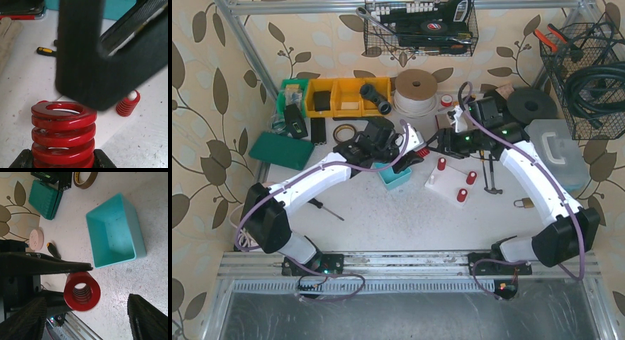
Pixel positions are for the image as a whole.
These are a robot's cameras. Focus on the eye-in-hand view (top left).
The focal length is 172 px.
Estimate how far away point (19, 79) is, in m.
0.389
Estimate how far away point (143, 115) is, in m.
0.333
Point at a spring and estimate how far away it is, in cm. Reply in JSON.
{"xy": [63, 141], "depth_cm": 7.4}
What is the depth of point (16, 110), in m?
0.351
